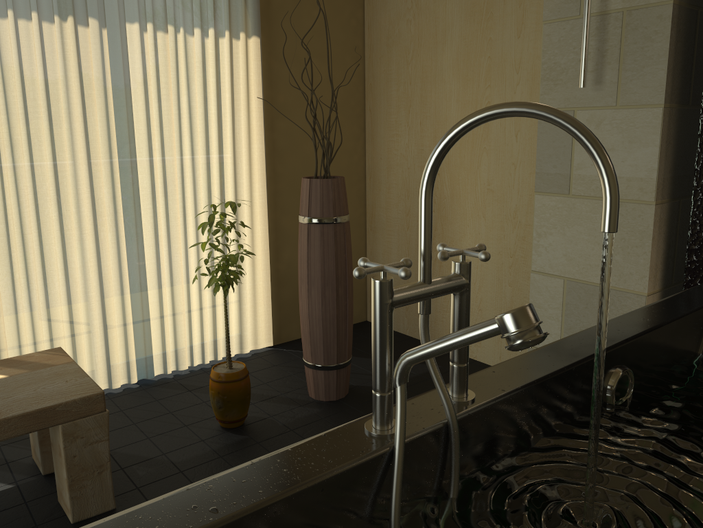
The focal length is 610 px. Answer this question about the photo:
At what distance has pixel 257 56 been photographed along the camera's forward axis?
302 cm

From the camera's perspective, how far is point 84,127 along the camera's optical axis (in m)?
2.57

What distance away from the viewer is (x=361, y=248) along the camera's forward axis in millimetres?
3679

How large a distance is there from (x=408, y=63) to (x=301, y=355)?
164 cm

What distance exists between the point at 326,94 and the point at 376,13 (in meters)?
0.52

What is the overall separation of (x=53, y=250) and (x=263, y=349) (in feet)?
3.99

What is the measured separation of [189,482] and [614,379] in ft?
4.86

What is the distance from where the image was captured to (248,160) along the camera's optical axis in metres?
3.08

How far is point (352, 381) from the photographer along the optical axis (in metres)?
2.89

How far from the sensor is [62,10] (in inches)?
96.1

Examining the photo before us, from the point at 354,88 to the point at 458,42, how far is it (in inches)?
28.7

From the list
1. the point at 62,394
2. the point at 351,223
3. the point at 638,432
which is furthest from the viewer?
the point at 351,223

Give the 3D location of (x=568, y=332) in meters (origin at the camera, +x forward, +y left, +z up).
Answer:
(2.31, -0.82, -0.29)

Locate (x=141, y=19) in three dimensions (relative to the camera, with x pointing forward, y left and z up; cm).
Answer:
(263, 91, 102)

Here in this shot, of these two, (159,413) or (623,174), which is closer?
(623,174)

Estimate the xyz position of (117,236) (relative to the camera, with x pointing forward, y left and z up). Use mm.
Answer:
(2716, 1043, 80)

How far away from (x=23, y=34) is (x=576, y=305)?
236 centimetres

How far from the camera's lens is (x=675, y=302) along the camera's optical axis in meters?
1.49

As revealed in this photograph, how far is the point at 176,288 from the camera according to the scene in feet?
9.57

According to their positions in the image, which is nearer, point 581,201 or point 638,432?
point 638,432

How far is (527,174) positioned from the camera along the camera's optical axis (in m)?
2.73

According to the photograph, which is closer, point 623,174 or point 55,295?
point 623,174

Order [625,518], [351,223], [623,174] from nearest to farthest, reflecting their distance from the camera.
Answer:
[625,518] → [623,174] → [351,223]
